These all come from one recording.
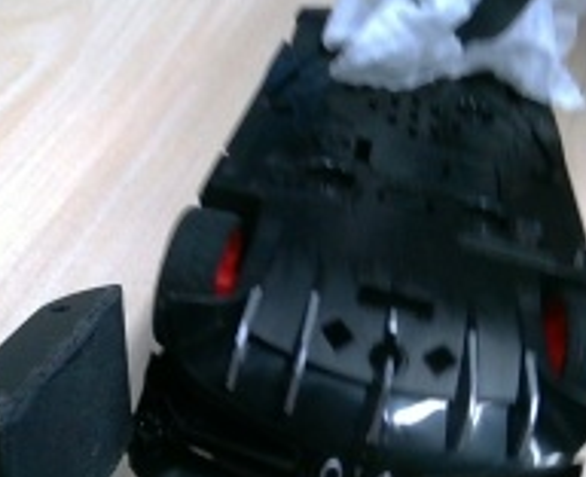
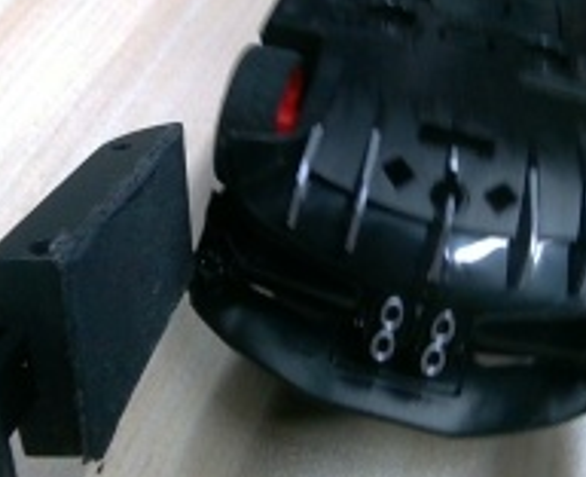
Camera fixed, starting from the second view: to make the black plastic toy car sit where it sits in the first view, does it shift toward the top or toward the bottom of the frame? Toward the bottom.
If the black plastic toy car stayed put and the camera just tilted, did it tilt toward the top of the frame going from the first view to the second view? No.
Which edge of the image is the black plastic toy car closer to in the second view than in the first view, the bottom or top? Top.
